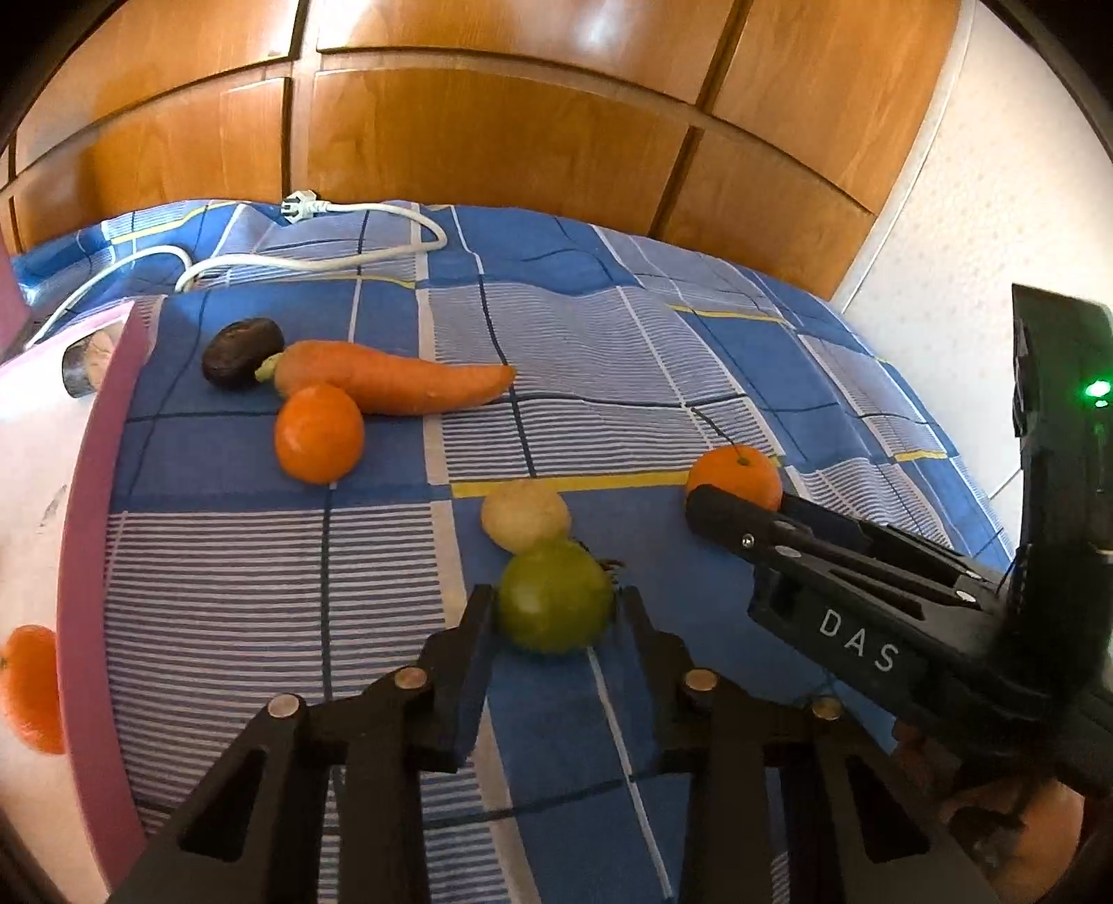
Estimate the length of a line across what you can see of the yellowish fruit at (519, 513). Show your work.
True size ≈ 2.8 cm
Opposite edges: (482, 528), (562, 497)
Size in the image = sqrt((562 - 482)^2 + (528 - 497)^2) = 86 px
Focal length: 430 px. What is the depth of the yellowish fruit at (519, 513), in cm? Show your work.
Distance from the camera = focal length * true size / size in the image = 430 * 2.8 / 86 = 14.0 cm
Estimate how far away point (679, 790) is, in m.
0.100
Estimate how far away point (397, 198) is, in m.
0.314
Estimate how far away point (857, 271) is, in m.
0.506
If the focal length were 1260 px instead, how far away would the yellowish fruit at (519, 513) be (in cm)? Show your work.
Distance from the camera = focal length * true size / size in the image = 1260 * 2.8 / 86 = 41.0 cm
